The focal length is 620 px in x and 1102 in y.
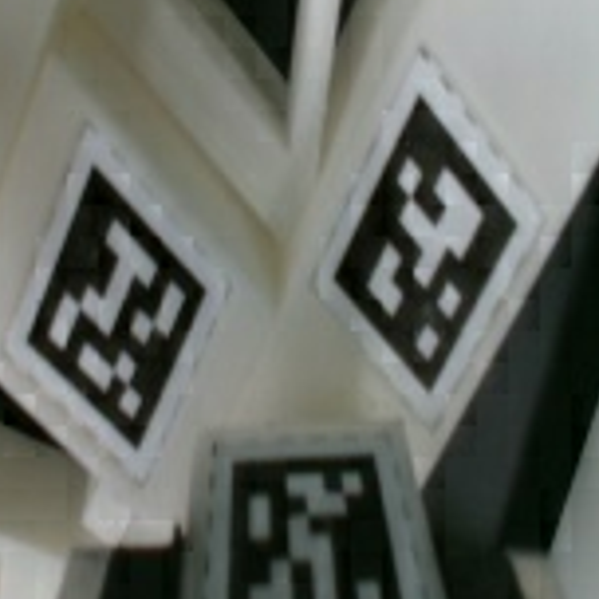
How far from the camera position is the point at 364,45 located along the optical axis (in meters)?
0.101

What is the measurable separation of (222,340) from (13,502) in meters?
0.129

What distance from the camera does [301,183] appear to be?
9.9cm

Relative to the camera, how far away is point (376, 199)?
0.304ft

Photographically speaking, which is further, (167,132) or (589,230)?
(589,230)

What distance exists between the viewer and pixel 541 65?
90 millimetres

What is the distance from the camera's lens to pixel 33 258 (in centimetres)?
8.9

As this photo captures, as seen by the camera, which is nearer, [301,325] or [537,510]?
[301,325]

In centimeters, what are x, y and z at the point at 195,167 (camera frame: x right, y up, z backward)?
(-1.6, 1.1, -9.4)

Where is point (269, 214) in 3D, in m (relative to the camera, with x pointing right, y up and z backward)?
(-0.005, 0.008, -0.100)

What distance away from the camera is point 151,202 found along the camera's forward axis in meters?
0.089

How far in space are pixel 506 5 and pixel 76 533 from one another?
16.0 cm

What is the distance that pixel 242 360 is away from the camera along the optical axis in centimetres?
9.7

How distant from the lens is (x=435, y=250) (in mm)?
95

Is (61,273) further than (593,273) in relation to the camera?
No

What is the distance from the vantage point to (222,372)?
9.7cm

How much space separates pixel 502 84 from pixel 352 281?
2.6cm

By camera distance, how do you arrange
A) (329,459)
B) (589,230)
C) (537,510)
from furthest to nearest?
1. (537,510)
2. (589,230)
3. (329,459)

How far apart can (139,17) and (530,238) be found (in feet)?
0.201

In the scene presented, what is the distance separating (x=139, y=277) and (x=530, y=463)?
17.6 cm

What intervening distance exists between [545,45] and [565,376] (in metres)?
0.147

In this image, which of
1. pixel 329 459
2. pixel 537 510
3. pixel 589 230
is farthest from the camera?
pixel 537 510

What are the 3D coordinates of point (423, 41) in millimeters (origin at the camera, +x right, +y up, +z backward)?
(17, 20, -88)
